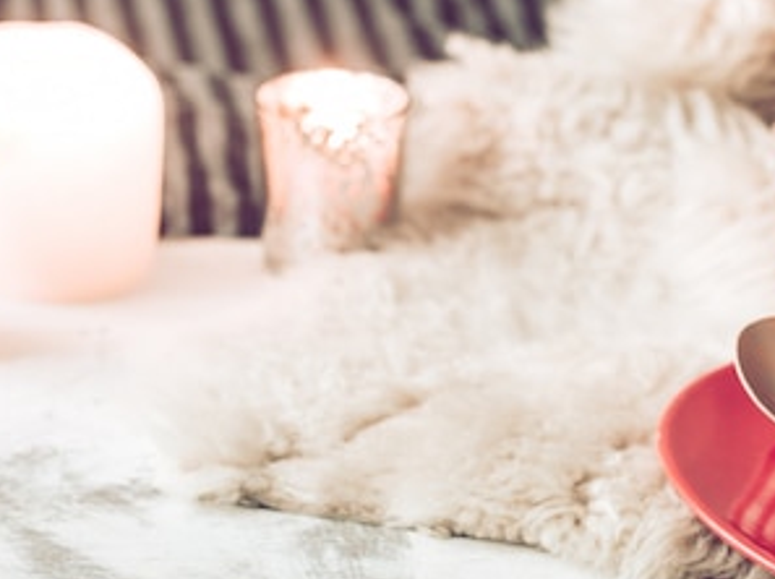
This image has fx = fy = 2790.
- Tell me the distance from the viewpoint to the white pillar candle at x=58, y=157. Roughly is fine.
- ~1058 millimeters
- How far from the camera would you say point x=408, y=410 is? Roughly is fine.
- ~1005 millimeters
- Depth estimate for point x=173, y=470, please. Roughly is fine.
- ~966 millimeters
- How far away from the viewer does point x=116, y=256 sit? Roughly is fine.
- ~1089 millimeters
